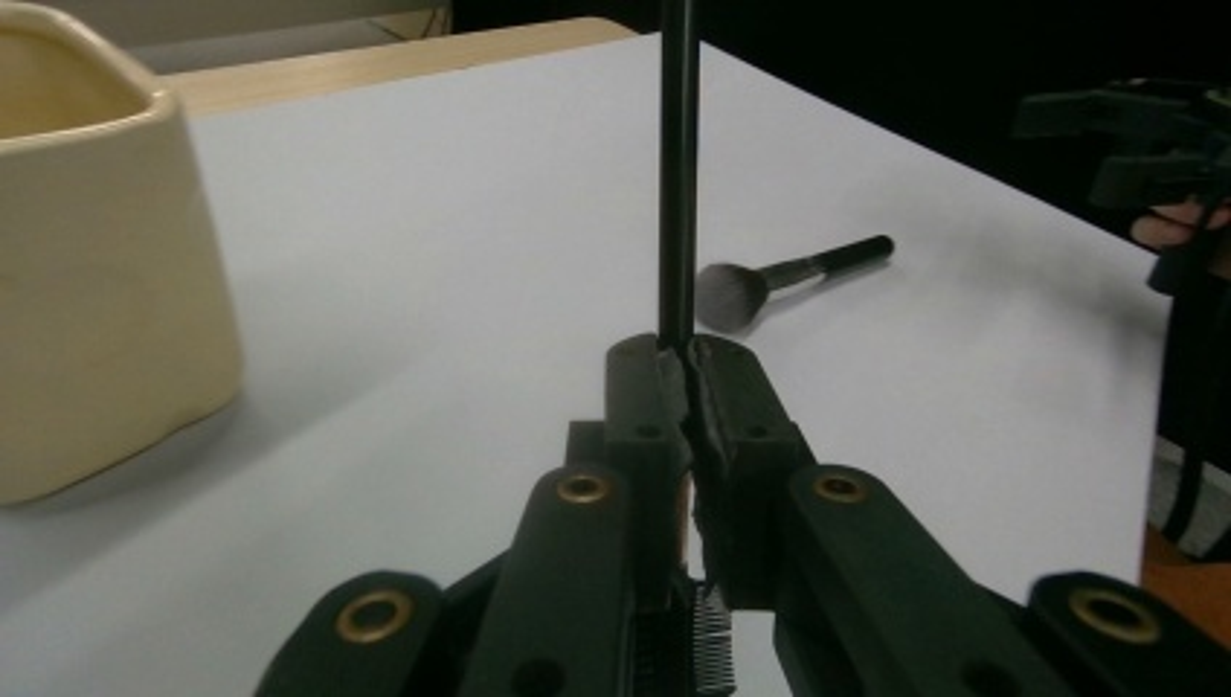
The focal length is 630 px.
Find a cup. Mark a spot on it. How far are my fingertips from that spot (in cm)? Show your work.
Where the fingertips would meet: at (670, 389), depth ~ 11.4 cm
Cup: at (91, 262), depth ~ 15.5 cm
Ahead = object depth - fingertip depth = 15.5 - 11.4 = 4.1 cm
Right of the fingertips ~ -14.0 cm
Down from the fingertips ~ -2.9 cm
Distance = sqrt(ahead**2 + right**2 + down**2) = sqrt(4.1**2 + (-14.0)**2 + (-2.9)**2) = 14.9 cm
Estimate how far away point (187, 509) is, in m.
0.194
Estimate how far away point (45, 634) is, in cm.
16.3
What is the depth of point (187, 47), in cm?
131.6
